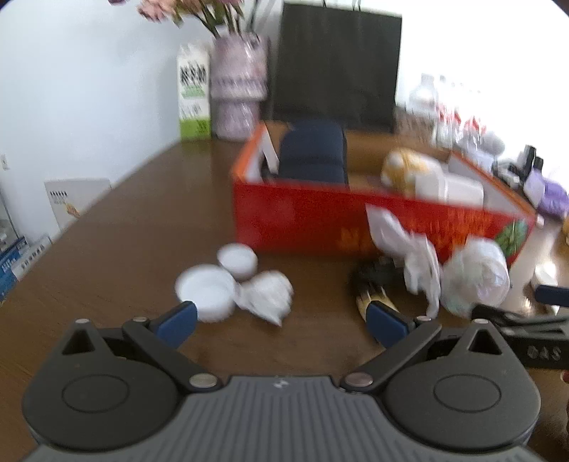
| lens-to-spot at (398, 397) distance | 50mm |
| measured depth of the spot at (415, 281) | 181mm |
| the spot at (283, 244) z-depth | 228mm |
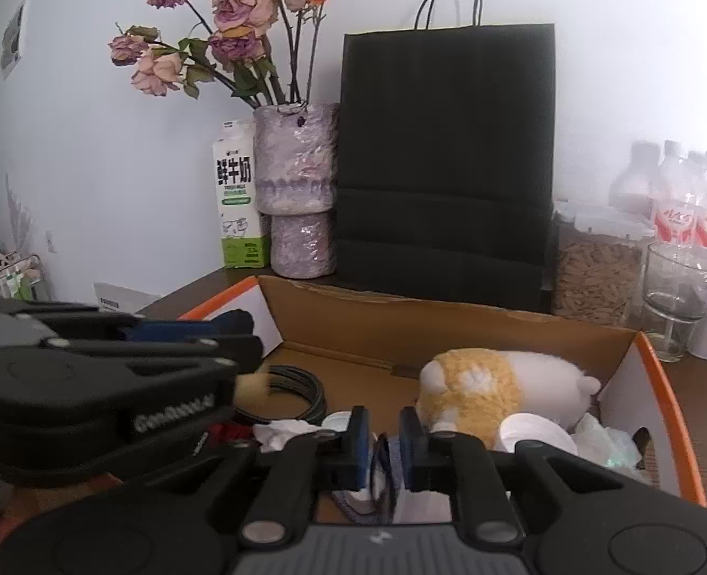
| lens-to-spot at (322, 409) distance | 279mm |
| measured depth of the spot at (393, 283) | 489mm |
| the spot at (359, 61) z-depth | 424mm |
